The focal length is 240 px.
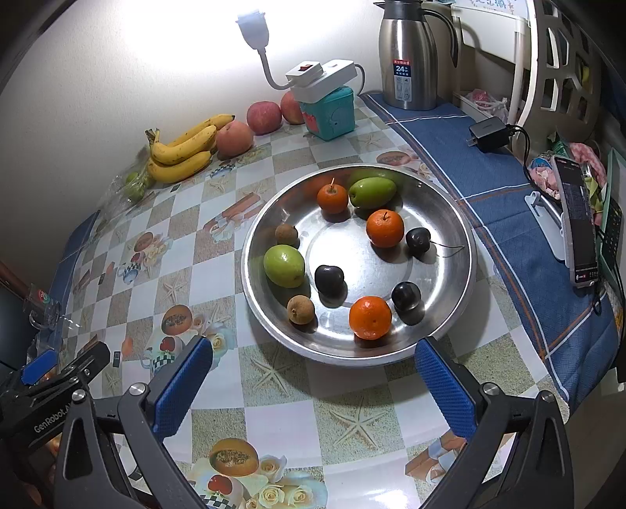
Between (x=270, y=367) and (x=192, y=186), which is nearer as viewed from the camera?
(x=270, y=367)

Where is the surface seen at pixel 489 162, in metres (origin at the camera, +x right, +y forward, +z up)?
(0.289, 0.282, 0.174)

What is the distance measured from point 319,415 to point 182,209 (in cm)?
37.5

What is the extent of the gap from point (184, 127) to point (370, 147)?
1.459 feet

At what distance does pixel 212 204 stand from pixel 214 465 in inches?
13.93

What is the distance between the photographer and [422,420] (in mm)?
154

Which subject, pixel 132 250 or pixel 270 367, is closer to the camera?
pixel 270 367

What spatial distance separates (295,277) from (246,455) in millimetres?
178

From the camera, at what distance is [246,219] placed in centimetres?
31.5

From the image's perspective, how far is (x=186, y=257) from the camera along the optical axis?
12.16 inches

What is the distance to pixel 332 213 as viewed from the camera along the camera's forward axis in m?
0.287

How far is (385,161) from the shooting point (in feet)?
1.041

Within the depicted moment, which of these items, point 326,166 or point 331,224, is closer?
point 331,224

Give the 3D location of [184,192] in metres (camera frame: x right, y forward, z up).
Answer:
(-0.242, 0.392, 0.146)

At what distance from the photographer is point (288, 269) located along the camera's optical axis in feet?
0.727

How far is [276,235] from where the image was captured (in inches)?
10.42

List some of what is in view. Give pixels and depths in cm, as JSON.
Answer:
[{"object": "checked tablecloth", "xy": [274, 391], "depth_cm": 19.7}, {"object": "steel tray", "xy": [450, 219], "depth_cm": 22.0}]

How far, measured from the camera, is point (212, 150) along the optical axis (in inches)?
17.16
